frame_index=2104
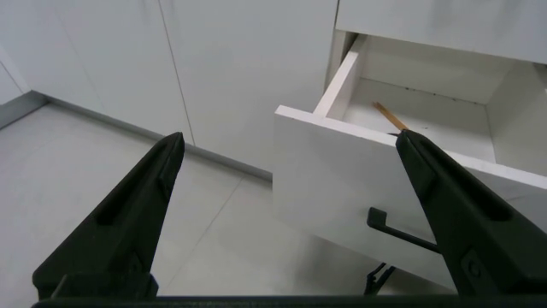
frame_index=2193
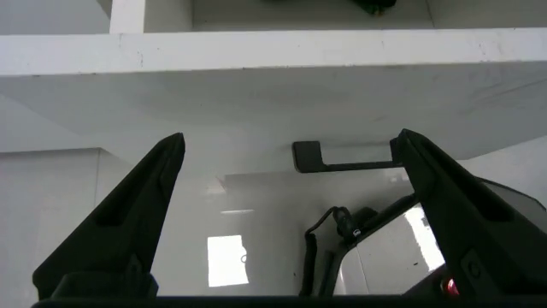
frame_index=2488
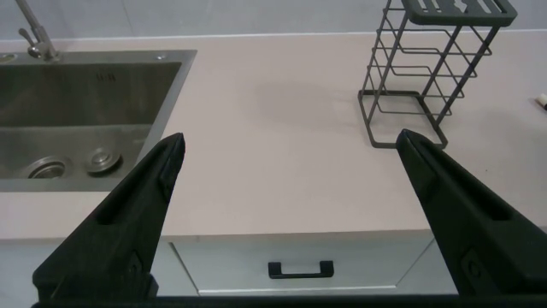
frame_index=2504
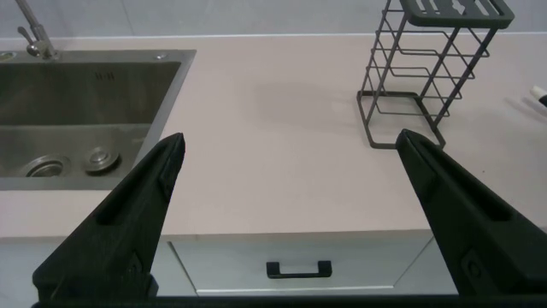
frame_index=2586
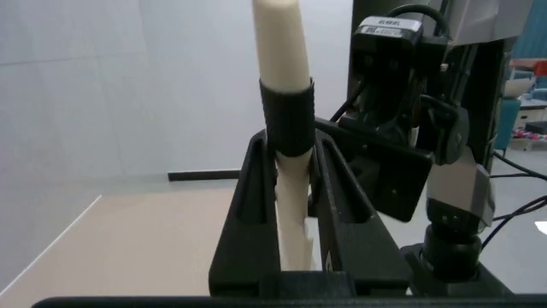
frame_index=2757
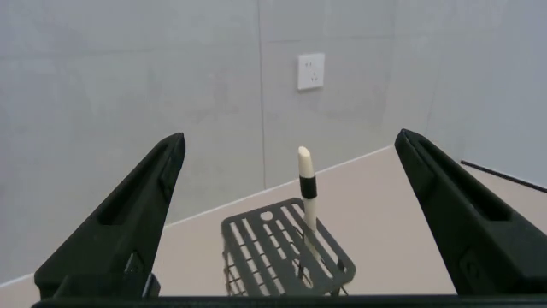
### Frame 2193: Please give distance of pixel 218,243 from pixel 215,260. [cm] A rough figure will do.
roughly 3 centimetres

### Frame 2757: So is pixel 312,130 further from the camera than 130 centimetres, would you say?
no

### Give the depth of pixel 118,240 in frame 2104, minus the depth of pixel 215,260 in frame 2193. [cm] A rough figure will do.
-50 centimetres

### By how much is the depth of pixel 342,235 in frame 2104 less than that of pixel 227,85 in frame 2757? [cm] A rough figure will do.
21 centimetres

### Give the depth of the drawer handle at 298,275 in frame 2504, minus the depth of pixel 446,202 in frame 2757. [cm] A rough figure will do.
34 centimetres

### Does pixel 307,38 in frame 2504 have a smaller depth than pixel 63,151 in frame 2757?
no

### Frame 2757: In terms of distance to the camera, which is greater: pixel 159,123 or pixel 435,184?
pixel 159,123

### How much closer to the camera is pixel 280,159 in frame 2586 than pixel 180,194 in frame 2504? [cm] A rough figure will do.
26 centimetres

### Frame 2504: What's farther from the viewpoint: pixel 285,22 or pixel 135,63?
pixel 285,22

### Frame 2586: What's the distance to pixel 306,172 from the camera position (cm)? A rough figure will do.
roughly 11 centimetres

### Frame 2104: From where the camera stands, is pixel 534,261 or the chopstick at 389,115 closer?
pixel 534,261

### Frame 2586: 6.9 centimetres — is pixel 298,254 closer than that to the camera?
no

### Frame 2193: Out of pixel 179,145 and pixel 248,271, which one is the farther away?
pixel 248,271

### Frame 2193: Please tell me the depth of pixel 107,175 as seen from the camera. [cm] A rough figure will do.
roughly 58 centimetres

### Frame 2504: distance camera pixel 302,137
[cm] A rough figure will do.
roughly 44 centimetres

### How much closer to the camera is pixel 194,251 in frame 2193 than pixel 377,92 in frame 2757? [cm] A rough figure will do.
33 centimetres

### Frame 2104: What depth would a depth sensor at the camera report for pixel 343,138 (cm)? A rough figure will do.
roughly 28 centimetres

